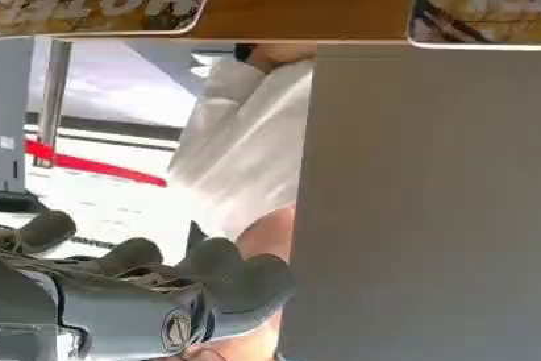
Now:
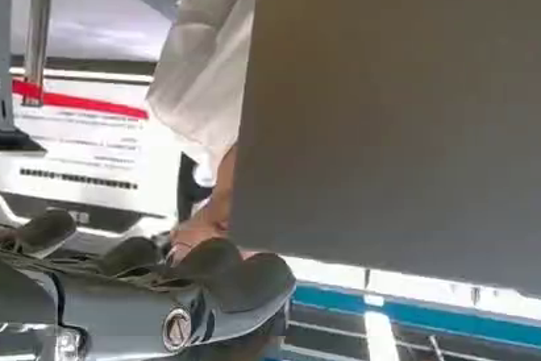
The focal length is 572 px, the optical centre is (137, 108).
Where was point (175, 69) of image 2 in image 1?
[197, 142]
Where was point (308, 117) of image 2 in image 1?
[369, 224]
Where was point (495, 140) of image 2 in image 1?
out of view
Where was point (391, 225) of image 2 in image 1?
[463, 352]
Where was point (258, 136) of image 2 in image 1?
[314, 240]
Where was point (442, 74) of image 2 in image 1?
[514, 185]
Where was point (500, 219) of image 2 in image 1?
out of view
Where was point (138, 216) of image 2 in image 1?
hidden
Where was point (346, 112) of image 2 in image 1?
[410, 221]
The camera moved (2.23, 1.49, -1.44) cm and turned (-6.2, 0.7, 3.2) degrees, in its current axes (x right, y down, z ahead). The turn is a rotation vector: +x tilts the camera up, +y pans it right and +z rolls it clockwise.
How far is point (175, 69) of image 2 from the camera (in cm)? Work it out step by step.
Match in image 1: (197, 142)
Lens distortion: small
Without the rotation = (197, 142) rotated by (6.2, -0.7, -3.2) degrees = (190, 77)
Shift in x = 190 - 175 = 15 px
Pixels from centre = 190 - 137 = 53 px
Depth = (focal length · move right - pixels from centre · move ahead) / shift = (572 · 2.23 - 53 · (-1.44)) / 15 = (1275.56 - (-76.32)) / 15 = 1351.88 / 15 = 90.1 cm
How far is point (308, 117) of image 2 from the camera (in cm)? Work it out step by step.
Match in image 1: (369, 224)
Lens distortion: small
Without the rotation = (369, 224) rotated by (6.2, -0.7, -3.2) degrees = (362, 148)
Shift in x = 362 - 308 = 54 px
Pixels from centre = 362 - 137 = 225 px
Depth = (focal length · move right - pixels from centre · move ahead) / shift = (572 · 2.23 - 225 · (-1.44)) / 54 = (1275.56 - (-324)) / 54 = 1599.56 / 54 = 29.6 cm
